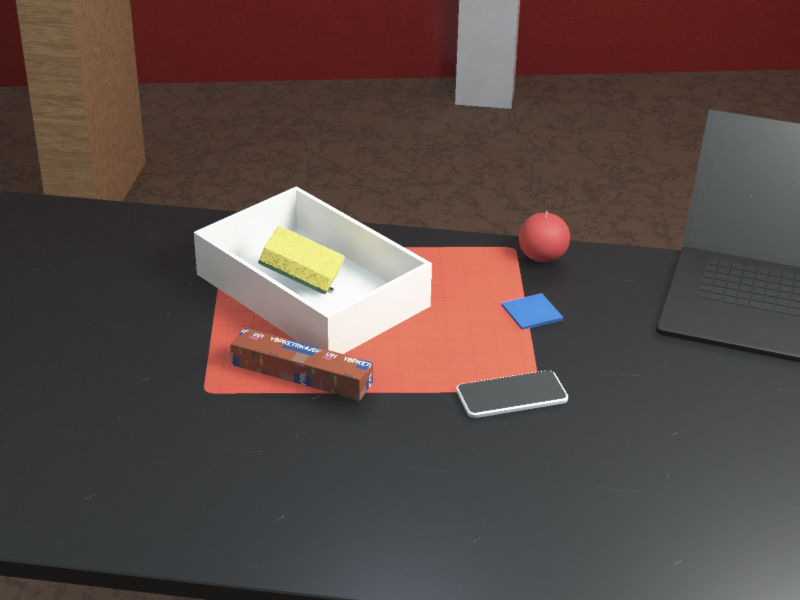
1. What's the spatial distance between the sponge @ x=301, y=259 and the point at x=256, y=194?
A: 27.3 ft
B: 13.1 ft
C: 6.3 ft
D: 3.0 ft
C: 6.3 ft
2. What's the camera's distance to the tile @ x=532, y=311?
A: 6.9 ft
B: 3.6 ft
A: 6.9 ft
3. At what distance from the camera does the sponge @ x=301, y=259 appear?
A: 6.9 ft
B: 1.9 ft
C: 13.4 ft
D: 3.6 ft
A: 6.9 ft
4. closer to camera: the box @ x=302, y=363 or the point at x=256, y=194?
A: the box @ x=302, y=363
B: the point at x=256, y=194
A: the box @ x=302, y=363
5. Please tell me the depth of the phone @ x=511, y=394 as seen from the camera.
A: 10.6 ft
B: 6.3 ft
B: 6.3 ft
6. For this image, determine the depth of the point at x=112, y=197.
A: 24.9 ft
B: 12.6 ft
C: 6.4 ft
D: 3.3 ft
B: 12.6 ft
